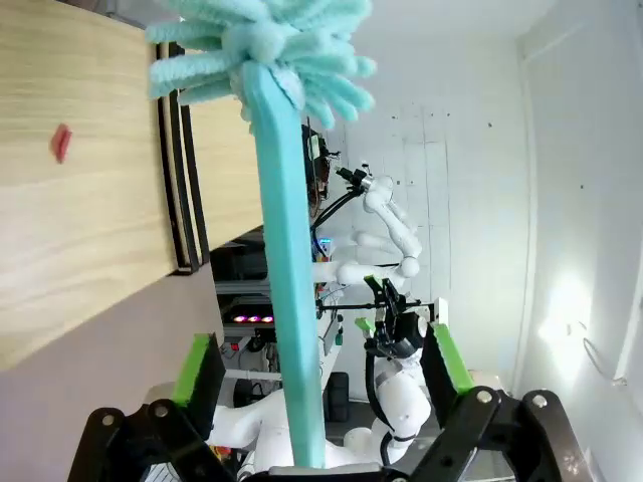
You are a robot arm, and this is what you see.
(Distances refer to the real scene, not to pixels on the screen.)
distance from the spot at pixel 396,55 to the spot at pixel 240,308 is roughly 2.55 meters
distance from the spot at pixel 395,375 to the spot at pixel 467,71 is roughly 3.00 meters
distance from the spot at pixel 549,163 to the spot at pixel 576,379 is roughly 1.71 meters
